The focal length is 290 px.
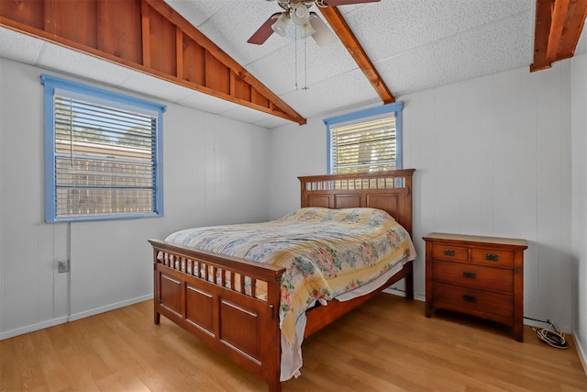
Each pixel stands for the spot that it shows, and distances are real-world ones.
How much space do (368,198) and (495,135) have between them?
61.1 inches

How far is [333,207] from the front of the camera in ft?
13.6

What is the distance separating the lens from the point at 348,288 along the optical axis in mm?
2268

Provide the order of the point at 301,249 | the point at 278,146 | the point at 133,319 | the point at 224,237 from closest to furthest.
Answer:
the point at 301,249
the point at 224,237
the point at 133,319
the point at 278,146

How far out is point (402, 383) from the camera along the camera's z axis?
6.17 ft

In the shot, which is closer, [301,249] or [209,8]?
[301,249]

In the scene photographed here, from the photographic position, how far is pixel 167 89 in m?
3.34

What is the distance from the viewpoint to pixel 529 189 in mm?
2771

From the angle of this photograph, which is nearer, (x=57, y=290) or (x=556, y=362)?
(x=556, y=362)

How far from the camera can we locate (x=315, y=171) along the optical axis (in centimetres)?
450

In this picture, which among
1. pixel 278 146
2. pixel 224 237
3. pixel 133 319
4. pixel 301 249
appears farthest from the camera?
pixel 278 146

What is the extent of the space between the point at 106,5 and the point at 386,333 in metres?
3.92

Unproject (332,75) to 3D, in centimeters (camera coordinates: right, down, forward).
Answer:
(47, -143, 340)

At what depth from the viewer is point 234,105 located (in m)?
3.88

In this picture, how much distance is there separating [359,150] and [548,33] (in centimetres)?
217

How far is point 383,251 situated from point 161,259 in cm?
215

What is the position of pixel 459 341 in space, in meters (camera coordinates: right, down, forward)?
(1.40, 1.23, 2.41)

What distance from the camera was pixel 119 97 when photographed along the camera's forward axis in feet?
10.7

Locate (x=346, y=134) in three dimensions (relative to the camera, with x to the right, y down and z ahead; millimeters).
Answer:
(775, -903, 4191)

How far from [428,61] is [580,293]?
8.02 feet

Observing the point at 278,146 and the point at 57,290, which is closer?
the point at 57,290

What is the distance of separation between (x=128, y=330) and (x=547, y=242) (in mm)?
4008

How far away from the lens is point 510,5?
7.25 feet
